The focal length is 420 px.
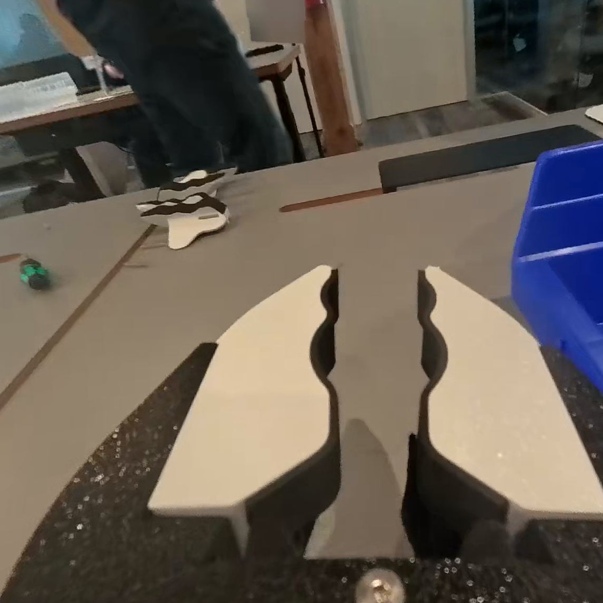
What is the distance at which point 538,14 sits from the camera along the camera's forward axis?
3150 millimetres

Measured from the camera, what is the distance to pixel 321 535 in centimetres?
17.5

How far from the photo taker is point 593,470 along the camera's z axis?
0.198ft

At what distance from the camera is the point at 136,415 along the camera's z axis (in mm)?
84

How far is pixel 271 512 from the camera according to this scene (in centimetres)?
6.8

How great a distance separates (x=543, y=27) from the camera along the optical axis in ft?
10.141

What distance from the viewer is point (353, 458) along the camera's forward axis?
19.9cm

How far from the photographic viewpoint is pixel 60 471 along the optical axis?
252 millimetres
